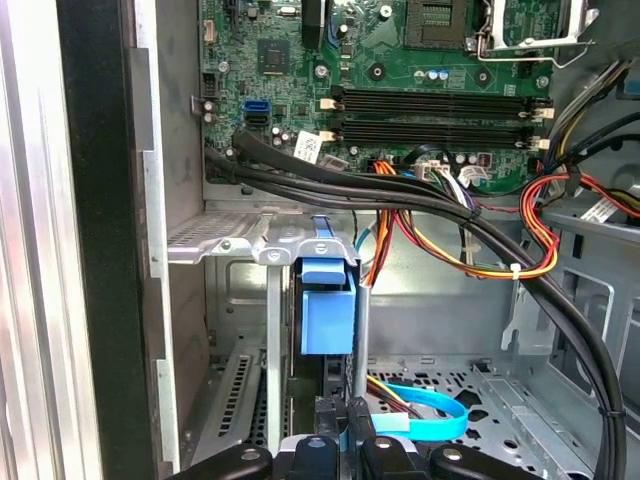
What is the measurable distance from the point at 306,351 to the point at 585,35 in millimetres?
266

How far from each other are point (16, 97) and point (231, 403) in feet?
0.647

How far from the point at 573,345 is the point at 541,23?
0.215m

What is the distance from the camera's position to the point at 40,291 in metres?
0.131

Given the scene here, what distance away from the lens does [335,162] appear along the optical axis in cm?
22.0

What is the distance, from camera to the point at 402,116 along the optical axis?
277mm

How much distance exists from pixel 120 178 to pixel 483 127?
0.244 metres

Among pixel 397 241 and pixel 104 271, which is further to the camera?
pixel 397 241

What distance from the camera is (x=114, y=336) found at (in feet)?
0.452

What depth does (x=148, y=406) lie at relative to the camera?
0.476 ft

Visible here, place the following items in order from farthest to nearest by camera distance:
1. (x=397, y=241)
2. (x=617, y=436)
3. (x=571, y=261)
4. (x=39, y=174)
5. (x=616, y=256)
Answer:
(x=397, y=241) > (x=571, y=261) > (x=616, y=256) > (x=617, y=436) > (x=39, y=174)

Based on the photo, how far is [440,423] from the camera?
190 mm

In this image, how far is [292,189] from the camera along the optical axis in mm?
217

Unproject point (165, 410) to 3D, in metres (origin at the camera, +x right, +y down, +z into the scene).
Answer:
(-0.060, 0.065, 0.152)

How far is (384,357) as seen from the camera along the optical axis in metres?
0.335

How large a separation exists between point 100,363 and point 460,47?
281 mm

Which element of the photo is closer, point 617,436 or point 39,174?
point 39,174

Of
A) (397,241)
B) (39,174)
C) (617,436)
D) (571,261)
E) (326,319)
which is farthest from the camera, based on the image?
(397,241)

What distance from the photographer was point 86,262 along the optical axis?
0.433 ft

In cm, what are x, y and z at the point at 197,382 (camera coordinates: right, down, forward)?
(-8.2, 9.2, 26.1)

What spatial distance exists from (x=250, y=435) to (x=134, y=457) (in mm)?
84

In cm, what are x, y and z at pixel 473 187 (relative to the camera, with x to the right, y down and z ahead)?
(11.2, -4.1, 28.9)

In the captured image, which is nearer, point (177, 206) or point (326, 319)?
point (326, 319)
